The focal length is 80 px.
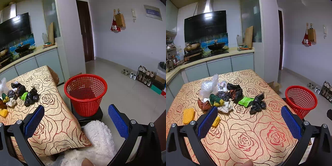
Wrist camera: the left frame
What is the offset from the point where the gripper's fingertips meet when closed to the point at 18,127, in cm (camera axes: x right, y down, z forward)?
(-5.2, 0.5, -8.1)

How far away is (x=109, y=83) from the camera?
4.737 feet

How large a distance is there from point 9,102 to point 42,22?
67.60 inches

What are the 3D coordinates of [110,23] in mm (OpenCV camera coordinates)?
(719, -1487, 1461)

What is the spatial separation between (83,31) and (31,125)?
235.8 centimetres

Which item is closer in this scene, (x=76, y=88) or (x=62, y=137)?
(x=62, y=137)

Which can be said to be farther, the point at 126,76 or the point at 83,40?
the point at 83,40

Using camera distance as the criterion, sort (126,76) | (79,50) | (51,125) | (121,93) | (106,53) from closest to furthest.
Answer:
(51,125)
(79,50)
(121,93)
(126,76)
(106,53)

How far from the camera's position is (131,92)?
1.177 meters

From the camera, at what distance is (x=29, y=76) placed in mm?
515

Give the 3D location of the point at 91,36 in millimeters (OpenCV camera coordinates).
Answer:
(297, -1405, 2093)

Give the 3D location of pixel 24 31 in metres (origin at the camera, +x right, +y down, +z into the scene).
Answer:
(-1.084, -1.020, 0.942)

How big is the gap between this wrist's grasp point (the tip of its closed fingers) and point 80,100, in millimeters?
169

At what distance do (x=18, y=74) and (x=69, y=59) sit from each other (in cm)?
83.2

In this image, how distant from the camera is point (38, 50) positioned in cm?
107.3

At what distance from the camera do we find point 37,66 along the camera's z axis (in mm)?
1055

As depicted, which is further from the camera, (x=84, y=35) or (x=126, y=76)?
(x=84, y=35)

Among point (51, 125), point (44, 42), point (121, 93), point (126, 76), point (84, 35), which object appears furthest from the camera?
point (84, 35)

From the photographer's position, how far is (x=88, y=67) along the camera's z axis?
6.823 ft

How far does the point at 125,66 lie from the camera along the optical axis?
1781 mm

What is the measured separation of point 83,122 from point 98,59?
7.501ft

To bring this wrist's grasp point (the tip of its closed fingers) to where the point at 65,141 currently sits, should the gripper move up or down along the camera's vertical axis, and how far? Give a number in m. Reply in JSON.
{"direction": "down", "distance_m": 0.129}

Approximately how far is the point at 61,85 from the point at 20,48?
1.037m

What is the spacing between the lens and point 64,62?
1.169 meters

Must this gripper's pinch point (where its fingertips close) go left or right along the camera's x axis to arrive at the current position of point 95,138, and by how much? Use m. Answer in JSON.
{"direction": "right", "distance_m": 0.064}

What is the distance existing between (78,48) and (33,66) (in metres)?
0.734

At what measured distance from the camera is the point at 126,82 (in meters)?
1.412
